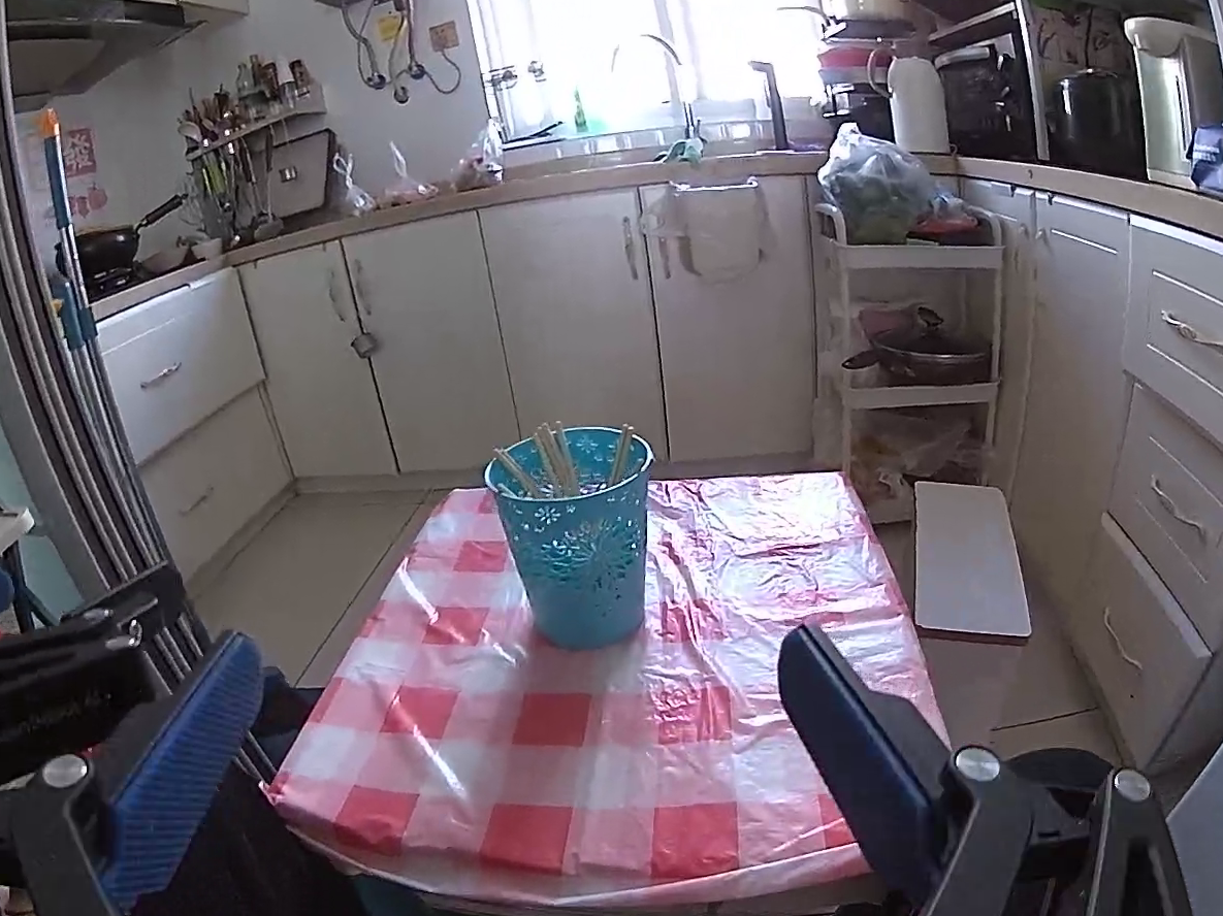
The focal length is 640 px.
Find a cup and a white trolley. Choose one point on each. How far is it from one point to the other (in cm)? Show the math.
Cup: pixel (576, 543), depth ~ 47.4 cm
White trolley: pixel (921, 397), depth ~ 106.1 cm
Offset in the image plane ~ 76.1 cm
Depth offset = 106.1 - 47.4 = 58.7 cm
Straight-line distance = sqrt(offset in the image plane**2 + depth offset**2) = sqrt(76.1**2 + 58.7**2) = 96.1 cm
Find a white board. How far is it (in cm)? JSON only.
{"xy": [968, 558], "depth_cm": 72.7}
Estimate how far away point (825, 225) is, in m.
1.105
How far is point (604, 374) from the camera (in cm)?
148.9
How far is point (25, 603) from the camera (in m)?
0.476
